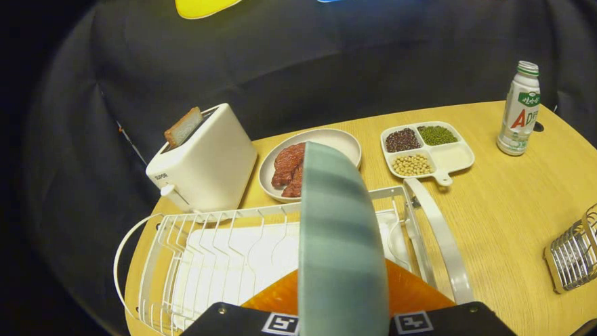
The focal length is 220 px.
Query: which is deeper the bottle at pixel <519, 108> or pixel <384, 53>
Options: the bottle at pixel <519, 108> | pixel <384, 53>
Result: pixel <384, 53>
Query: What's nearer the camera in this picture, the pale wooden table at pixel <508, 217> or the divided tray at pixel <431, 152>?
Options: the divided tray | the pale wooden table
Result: the pale wooden table
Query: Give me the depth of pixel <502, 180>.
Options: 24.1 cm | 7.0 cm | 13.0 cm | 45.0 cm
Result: 24.1 cm
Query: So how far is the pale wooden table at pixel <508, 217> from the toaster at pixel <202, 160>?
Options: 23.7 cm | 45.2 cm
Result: 45.2 cm
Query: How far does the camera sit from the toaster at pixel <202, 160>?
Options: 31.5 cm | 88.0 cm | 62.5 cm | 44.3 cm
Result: 31.5 cm
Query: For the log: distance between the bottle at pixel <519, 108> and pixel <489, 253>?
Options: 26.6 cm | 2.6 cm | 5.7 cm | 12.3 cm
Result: 26.6 cm
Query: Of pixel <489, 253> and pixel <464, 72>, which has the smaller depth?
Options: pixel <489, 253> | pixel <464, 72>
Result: pixel <489, 253>
